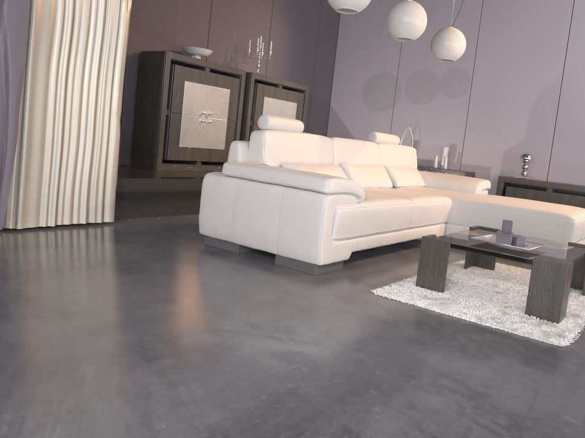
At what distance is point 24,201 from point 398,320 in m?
2.29

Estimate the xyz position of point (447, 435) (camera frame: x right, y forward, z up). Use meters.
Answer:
(0.40, 1.43, -0.56)

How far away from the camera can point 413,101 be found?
699 cm

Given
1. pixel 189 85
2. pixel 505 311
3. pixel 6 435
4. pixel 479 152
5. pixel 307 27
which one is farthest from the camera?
pixel 307 27

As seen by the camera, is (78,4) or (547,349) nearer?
(547,349)

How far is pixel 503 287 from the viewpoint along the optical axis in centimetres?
309

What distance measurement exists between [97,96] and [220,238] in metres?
1.25

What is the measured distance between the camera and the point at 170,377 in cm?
159

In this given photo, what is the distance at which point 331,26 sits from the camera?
7452 mm

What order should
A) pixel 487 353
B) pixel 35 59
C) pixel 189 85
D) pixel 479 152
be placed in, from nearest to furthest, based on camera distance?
1. pixel 487 353
2. pixel 35 59
3. pixel 189 85
4. pixel 479 152

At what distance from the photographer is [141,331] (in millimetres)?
1911

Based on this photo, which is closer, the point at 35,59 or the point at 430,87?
the point at 35,59

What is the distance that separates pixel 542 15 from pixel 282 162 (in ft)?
14.0

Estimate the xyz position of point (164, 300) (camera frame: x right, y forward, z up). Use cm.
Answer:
(-53, 227, -33)

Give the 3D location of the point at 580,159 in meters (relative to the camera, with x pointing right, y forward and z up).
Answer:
(3.13, 5.90, 0.64)

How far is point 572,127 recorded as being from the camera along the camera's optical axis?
592 centimetres

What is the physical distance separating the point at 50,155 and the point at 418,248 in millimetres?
2621

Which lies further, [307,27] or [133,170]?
[307,27]

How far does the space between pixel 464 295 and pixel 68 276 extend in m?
1.91

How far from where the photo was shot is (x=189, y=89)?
5080mm

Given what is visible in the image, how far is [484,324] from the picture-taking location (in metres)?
2.40

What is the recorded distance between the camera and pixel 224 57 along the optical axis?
5.94m

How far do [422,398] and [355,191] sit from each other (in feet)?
5.14
